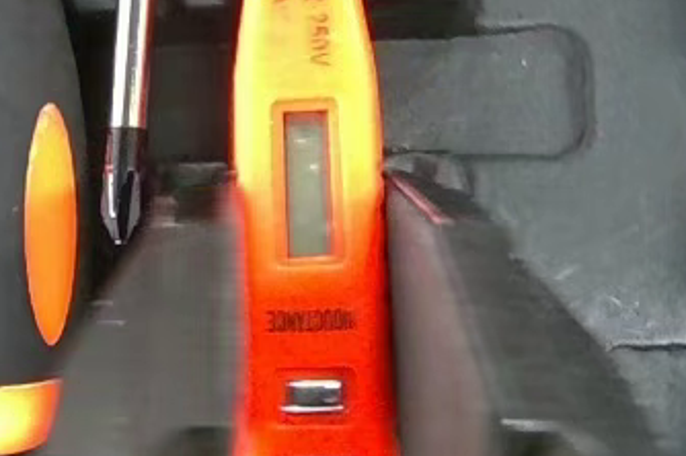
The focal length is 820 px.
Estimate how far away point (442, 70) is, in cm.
11.6
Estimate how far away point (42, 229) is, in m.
0.103
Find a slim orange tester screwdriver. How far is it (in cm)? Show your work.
Location: (296, 29)
Edge pixels: (235, 178), (383, 178)
Apparent span = 383 − 235 = 148 px
True span ≈ 1.6 cm
Distance from the camera = focal length × true span ÷ apparent span = 820 × 1.6 ÷ 148 = 8.9 cm
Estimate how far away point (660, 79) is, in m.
0.110
